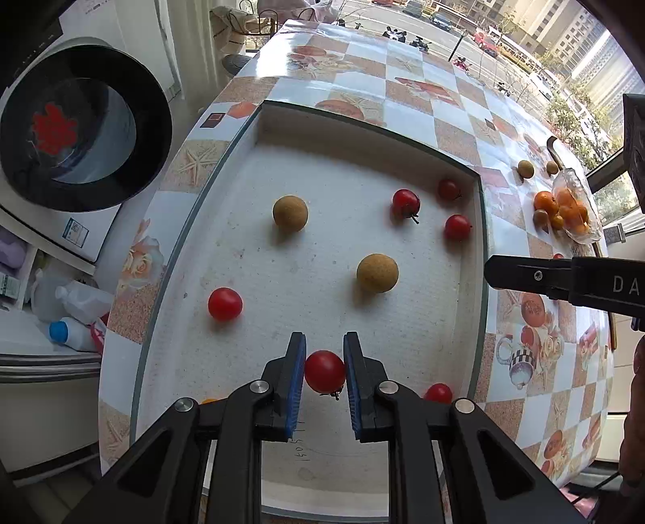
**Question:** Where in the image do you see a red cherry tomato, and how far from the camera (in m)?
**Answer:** (324, 371), 0.11 metres

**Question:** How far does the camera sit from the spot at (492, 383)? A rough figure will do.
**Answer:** 0.17 metres

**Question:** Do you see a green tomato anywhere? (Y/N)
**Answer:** N

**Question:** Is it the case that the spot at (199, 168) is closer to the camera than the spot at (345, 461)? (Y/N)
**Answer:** N

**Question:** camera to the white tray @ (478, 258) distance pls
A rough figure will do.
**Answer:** 0.17 metres

